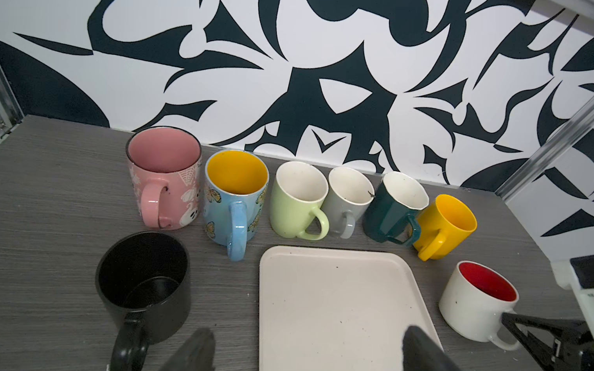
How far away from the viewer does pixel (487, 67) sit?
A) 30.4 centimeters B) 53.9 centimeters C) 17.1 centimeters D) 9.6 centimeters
B
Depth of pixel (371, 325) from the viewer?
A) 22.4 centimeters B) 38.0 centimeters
B
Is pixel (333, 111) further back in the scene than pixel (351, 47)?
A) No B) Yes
B
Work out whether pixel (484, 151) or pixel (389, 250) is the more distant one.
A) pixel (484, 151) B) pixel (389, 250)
A
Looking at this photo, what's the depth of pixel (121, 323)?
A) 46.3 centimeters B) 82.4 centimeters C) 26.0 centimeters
C
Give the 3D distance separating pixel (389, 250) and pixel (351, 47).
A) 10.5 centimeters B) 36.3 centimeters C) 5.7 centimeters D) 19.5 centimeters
B
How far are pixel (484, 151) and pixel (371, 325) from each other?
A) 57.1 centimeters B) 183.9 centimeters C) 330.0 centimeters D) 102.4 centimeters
A
